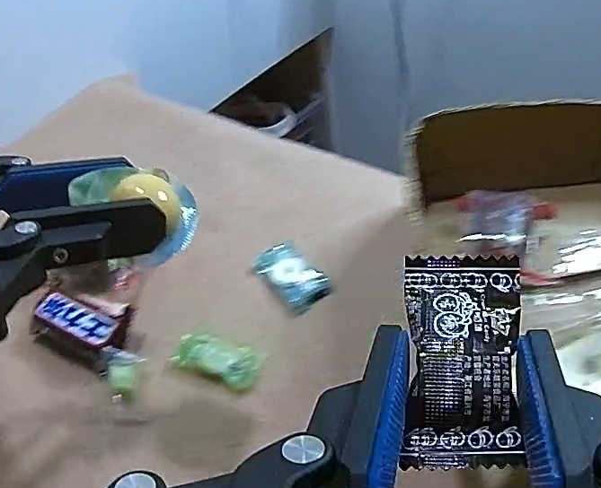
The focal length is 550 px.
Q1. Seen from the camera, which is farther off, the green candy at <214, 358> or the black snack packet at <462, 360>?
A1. the green candy

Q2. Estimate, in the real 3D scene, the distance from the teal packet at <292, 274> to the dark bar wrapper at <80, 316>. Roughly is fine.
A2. 13 cm

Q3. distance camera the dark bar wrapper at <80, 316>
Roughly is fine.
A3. 29 cm

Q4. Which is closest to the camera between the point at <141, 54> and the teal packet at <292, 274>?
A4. the teal packet at <292, 274>

